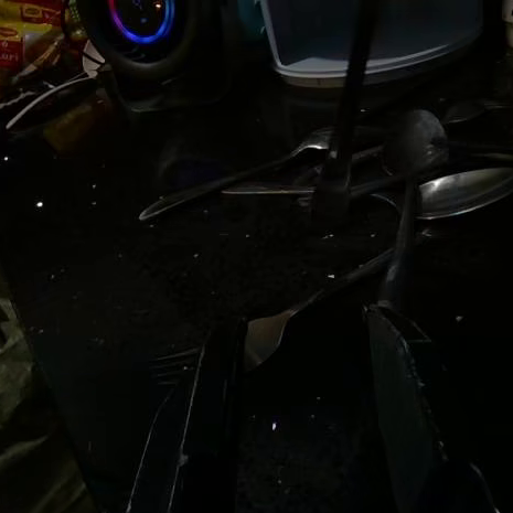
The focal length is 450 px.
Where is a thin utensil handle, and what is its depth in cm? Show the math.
Position in the image: (182, 198)
Edge pixels: (142, 213), (289, 156)
Size in pixels = sqrt((289 - 142)^2 + (213 - 156)^2) = 158 px
Actual size ≈ 11.1 cm
Distance from the camera = focal length * actual size / size in pixels = 450 * 11.1 / 158 = 31.6 cm
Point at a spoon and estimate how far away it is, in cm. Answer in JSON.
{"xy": [452, 195], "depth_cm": 23.4}
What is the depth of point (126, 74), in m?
0.49
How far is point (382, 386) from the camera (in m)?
0.10
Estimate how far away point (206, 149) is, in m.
0.38
